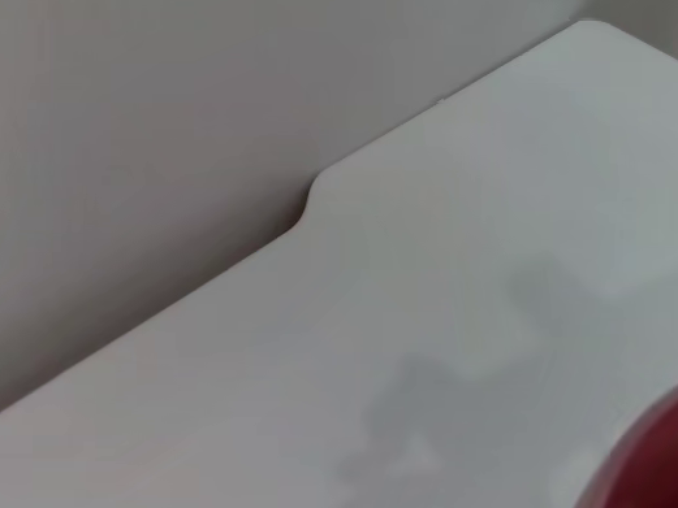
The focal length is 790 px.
[request] Which one's nearer, point (294, 282) or point (34, 431)?
[reply] point (34, 431)
[request] Which one's nearer, point (176, 140) or point (674, 334)?
[reply] point (176, 140)
[request] Which one's nearer, point (618, 131) or point (642, 281)?
[reply] point (642, 281)
[request] does point (301, 287) exceed 40 inches in distance from the camera
True or false?
[reply] false
[request] Between point (294, 282) and point (674, 334), what's the distance in inches? Roughly is fine.
[reply] 8 inches
